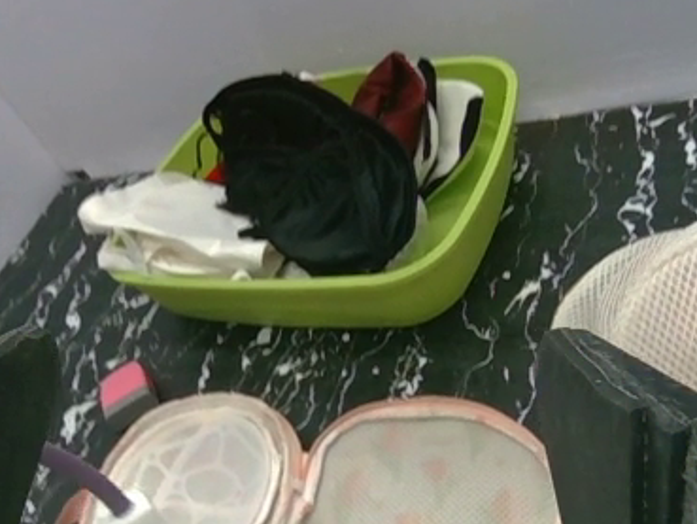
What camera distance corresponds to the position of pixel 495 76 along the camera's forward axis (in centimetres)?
69.5

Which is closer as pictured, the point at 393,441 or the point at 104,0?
the point at 393,441

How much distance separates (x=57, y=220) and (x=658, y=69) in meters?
0.694

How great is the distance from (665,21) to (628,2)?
0.118 ft

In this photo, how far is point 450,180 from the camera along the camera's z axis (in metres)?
0.702

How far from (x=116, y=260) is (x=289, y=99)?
7.96 inches

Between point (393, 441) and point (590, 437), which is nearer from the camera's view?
point (590, 437)

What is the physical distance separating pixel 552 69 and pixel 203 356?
1.342 ft

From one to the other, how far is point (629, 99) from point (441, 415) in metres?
0.354

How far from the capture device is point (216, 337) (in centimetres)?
72.3

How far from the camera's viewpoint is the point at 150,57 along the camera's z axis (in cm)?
89.4

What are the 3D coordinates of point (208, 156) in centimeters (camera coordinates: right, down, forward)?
(-14.5, -11.0, 85.0)

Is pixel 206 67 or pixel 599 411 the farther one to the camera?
pixel 206 67

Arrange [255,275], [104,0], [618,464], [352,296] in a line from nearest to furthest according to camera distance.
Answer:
[618,464] → [352,296] → [255,275] → [104,0]

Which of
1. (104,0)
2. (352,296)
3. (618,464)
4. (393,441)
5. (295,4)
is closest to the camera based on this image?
(618,464)

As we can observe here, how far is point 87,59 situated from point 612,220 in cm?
61.3

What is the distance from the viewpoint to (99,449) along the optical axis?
2.233 ft

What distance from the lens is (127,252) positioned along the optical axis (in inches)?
27.33

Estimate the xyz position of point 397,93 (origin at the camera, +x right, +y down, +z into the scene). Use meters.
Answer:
(0.043, -0.148, 0.722)

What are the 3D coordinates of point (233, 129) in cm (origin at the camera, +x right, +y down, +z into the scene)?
(-10.5, -12.1, 74.6)

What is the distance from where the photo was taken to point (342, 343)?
0.657 meters

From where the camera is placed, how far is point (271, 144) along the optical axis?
72.6cm

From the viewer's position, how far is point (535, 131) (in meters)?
0.752
